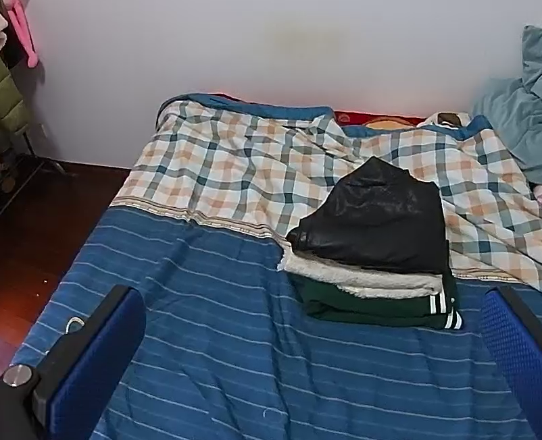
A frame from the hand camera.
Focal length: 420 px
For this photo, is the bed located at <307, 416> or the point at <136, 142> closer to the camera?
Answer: That's the bed located at <307, 416>.
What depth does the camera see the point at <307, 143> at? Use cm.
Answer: 127.8 centimeters.
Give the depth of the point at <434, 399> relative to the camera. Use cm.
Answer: Approximately 70.9 centimeters.
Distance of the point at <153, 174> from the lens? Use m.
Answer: Roughly 1.210 meters.
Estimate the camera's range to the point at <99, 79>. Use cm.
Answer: The point at <99, 79> sits about 157.3 centimeters away.
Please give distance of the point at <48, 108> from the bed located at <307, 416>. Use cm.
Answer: Close to 179.6 centimeters.
